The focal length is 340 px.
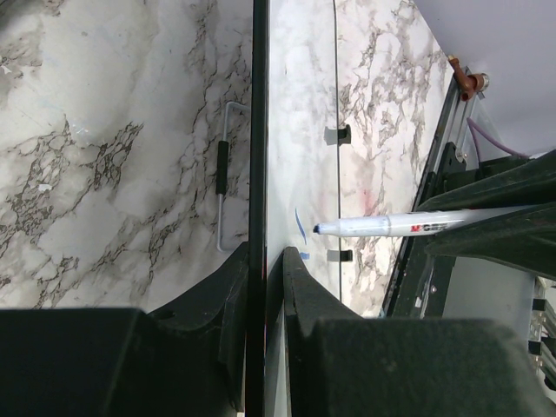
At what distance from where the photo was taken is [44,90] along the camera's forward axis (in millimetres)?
251

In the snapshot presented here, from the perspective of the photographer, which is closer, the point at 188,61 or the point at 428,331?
the point at 428,331

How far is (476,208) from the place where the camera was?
0.462 feet

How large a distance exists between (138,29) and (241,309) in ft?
0.98

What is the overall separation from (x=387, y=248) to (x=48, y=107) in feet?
1.41

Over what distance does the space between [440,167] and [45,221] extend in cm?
60.0

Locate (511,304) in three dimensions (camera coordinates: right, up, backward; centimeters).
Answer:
(51.2, -20.4, -74.6)

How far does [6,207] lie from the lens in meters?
0.23

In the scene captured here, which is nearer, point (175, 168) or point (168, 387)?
point (168, 387)

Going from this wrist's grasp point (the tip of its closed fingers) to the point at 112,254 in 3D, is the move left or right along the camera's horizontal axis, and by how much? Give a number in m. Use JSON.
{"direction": "left", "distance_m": 0.127}

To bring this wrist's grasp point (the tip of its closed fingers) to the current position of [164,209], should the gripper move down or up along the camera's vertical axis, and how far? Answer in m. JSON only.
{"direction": "up", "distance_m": 0.021}

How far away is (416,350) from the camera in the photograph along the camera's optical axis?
0.105ft

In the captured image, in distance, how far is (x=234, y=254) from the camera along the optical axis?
0.433 ft

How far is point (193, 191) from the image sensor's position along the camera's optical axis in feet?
1.04

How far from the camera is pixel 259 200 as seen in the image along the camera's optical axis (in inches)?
4.60

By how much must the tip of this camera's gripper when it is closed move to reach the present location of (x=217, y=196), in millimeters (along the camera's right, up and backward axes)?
(-55, 34, -183)

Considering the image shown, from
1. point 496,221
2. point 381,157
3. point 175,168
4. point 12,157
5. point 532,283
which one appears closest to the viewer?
point 496,221

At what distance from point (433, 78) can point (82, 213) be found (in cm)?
64.0

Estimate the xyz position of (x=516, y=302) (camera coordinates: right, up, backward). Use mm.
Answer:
(539, -206, -768)

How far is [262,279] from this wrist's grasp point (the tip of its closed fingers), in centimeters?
3.8

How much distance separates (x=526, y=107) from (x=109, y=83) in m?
0.83

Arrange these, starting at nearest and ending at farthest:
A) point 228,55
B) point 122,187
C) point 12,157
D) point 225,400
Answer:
point 225,400
point 12,157
point 122,187
point 228,55

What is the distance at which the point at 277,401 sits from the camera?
11.9 centimetres

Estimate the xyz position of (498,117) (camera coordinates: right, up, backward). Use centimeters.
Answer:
(50.9, 22.2, -78.6)

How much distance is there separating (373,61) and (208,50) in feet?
0.97

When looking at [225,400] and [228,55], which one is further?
[228,55]

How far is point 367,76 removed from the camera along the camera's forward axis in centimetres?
51.2
